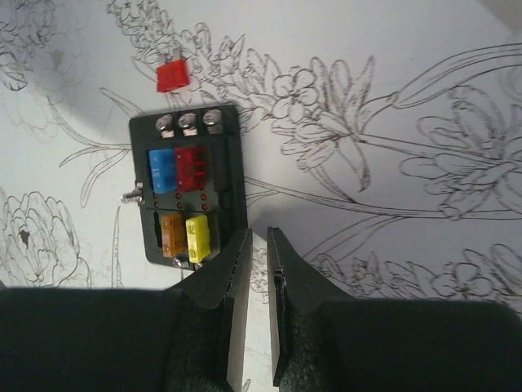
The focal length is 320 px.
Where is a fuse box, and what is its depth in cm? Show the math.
Position in the image: (189, 192)
Endpoints: (176, 112), (189, 268)
Apparent span = sqrt((189 - 176)**2 + (268 - 112)**2) = 157 px
True span ~ 7.7 cm
Distance from the camera = focal length * true span / apparent span = 320 * 7.7 / 157 = 15.7 cm
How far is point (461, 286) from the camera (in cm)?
12.0
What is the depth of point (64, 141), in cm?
21.8
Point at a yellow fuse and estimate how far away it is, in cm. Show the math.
Position in the image: (198, 233)
Endpoints: (196, 216), (200, 260)
Apparent span = sqrt((200 - 196)**2 + (260 - 216)**2) = 44 px
True span ~ 2.0 cm
Distance from the camera = focal length * true span / apparent span = 320 * 2.0 / 44 = 14.5 cm
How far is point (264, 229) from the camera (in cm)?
15.6
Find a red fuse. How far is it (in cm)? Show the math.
Position in the image: (189, 157)
Endpoints: (188, 147), (191, 190)
Apparent span = sqrt((191 - 188)**2 + (190 - 147)**2) = 43 px
True span ~ 1.8 cm
Distance from the camera = focal length * true span / apparent span = 320 * 1.8 / 43 = 13.4 cm
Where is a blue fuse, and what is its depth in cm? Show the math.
Position in the image: (161, 159)
Endpoints: (161, 149), (166, 192)
Apparent span = sqrt((166 - 161)**2 + (192 - 149)**2) = 43 px
True span ~ 1.9 cm
Distance from the camera = focal length * true span / apparent span = 320 * 1.9 / 43 = 14.1 cm
